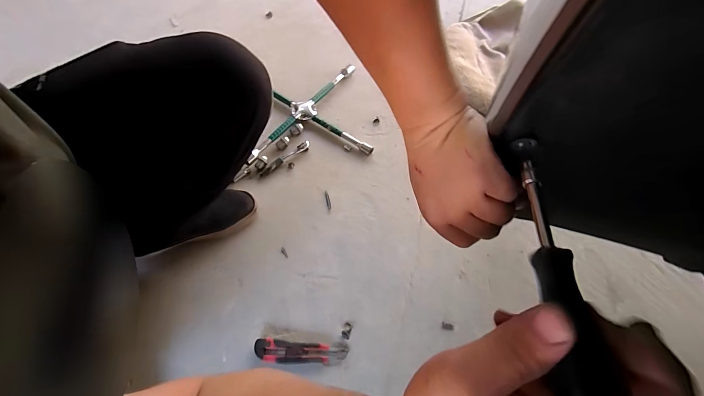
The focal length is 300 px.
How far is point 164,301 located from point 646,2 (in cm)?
72.9

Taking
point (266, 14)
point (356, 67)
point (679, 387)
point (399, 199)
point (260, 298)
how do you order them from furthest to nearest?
point (266, 14)
point (356, 67)
point (399, 199)
point (260, 298)
point (679, 387)

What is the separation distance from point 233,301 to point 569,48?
628 millimetres

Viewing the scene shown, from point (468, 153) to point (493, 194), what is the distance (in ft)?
0.13

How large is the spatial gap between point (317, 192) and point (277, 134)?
0.631ft

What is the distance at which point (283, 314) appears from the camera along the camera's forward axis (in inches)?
23.42

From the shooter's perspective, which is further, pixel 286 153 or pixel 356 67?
pixel 356 67

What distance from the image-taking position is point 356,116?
86.0cm

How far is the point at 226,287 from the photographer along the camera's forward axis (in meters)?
0.61

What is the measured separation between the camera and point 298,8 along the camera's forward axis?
40.75 inches

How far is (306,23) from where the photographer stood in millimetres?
1036

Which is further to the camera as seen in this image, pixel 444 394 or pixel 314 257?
pixel 314 257

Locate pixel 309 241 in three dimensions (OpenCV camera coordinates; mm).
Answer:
(-96, 97, 676)

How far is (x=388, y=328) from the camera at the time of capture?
0.59m

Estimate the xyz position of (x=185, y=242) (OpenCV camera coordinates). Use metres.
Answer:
(-0.360, 0.096, 0.650)

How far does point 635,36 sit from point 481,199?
12.8 cm

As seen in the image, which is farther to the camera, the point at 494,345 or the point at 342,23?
the point at 342,23

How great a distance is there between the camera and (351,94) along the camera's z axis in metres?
0.90

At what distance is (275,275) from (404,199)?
34.3cm

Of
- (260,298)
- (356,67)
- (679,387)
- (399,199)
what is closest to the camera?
(679,387)

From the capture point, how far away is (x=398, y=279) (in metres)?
0.63

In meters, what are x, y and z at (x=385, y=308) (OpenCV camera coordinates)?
(0.067, 0.222, 0.607)

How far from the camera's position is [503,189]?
23.6 cm
